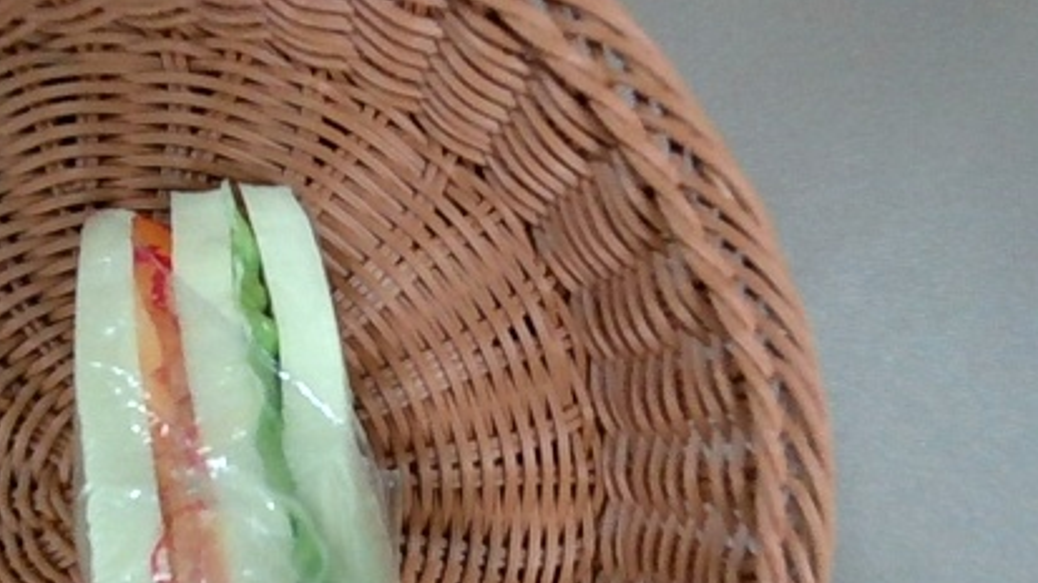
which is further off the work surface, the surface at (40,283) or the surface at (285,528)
It's the surface at (285,528).
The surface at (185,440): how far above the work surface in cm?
It's 8.3 centimetres up.
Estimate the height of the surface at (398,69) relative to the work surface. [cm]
Its height is 2.7 centimetres.
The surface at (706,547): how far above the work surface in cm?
Its height is 4.4 centimetres.
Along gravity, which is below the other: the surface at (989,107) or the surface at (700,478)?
The surface at (989,107) is lower.
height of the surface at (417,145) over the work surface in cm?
It's 1.6 centimetres up.
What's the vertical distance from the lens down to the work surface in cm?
It's 24.3 centimetres up.
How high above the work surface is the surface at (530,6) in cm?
Its height is 5.7 centimetres.
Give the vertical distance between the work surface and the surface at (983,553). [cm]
Its height is 0.0 centimetres.
